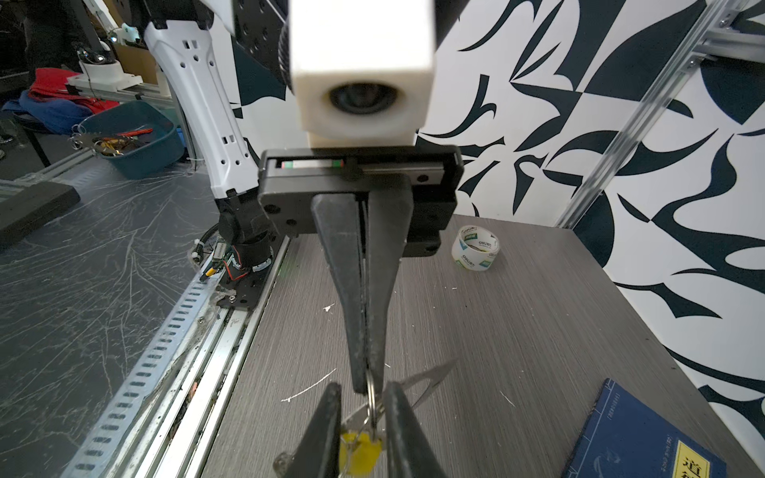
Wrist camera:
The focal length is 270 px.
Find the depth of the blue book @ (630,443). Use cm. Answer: About 34.7 cm
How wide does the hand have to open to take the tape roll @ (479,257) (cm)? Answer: About 8.3 cm
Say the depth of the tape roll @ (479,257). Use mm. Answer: About 540 mm
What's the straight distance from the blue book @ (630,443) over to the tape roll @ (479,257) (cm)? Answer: About 31.0 cm
